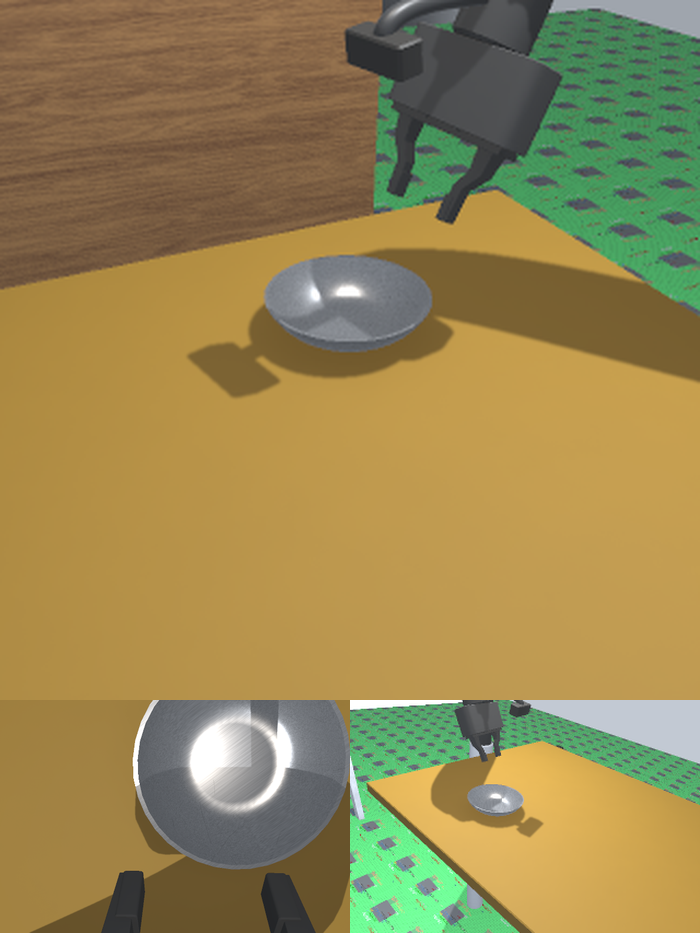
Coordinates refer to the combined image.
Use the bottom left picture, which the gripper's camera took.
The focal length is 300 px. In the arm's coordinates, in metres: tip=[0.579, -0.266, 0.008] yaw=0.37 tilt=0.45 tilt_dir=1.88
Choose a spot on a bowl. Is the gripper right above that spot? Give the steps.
Bowl: at (241, 759)
Going straight down, the gripper lands at: (189, 822)
Gap right in the picture ≈ 0.040 m
Gap up in the picture ≈ 0.046 m
Picture right, in the arm's axes = (cos(yaw), sin(yaw)) = (cos(0.37), sin(0.37)) = (0.932, 0.362)
Picture up, in the arm's axes = (-sin(yaw), cos(yaw)) = (-0.362, 0.932)
Move = gap right × picture right + gap up × picture up = 0.040 × (0.932, 0.362) + 0.046 × (-0.362, 0.932) = (0.021, 0.057) m
Goal = tip + move = (0.579, -0.266) + (0.021, 0.057) = (0.600, -0.209) m
Distance to move = √(0.021² + 0.057²) = 0.061 m
Lined up (within 0.02 m)? 0.061 ≥ 0.02, so no
